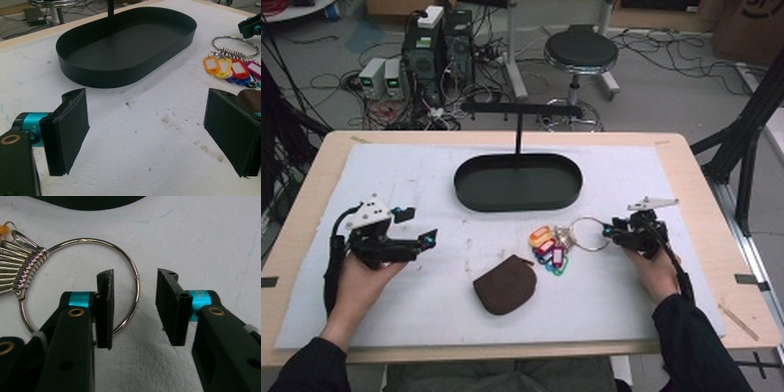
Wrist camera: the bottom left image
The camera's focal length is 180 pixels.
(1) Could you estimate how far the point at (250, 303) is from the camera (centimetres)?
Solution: Looks like 11.9 centimetres.
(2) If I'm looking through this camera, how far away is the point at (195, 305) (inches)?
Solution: 3.0 inches from the camera.
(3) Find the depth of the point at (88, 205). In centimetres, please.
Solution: I'd estimate 16.1 centimetres.
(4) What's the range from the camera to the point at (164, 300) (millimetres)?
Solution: Looks like 88 millimetres.
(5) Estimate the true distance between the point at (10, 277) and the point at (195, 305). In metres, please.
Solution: Around 0.123 metres.
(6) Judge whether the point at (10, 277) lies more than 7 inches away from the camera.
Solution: no
